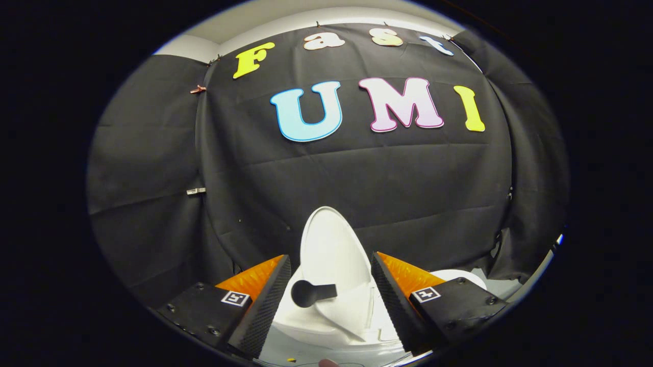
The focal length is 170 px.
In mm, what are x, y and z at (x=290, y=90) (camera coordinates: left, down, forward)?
(192, -547, 653)

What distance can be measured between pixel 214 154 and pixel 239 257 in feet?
2.347

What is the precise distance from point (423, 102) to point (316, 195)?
2.391 feet

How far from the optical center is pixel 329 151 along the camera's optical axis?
707mm

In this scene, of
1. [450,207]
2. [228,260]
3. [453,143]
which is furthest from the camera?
[228,260]

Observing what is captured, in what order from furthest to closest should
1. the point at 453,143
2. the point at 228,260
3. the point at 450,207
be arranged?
the point at 228,260, the point at 450,207, the point at 453,143

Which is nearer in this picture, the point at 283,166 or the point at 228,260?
the point at 283,166

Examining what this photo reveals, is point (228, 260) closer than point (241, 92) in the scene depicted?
No

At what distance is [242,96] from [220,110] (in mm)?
167

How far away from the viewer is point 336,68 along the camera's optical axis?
61.1cm

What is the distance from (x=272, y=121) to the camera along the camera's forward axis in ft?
2.278

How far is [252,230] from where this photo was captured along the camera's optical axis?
834 mm

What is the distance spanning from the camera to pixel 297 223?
784 millimetres

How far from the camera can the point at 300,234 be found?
2.618ft

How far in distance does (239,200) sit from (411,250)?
0.961 metres

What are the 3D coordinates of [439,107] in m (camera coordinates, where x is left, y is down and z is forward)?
(-0.530, -0.464, 0.587)

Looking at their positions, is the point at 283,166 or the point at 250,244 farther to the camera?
the point at 250,244

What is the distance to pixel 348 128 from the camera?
0.679 m

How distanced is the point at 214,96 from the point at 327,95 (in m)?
0.730

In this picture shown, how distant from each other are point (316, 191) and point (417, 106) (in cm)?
66.4

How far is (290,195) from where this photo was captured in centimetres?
75.5

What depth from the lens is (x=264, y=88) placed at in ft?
2.159

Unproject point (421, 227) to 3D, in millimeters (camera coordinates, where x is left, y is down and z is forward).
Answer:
(-452, 210, 726)
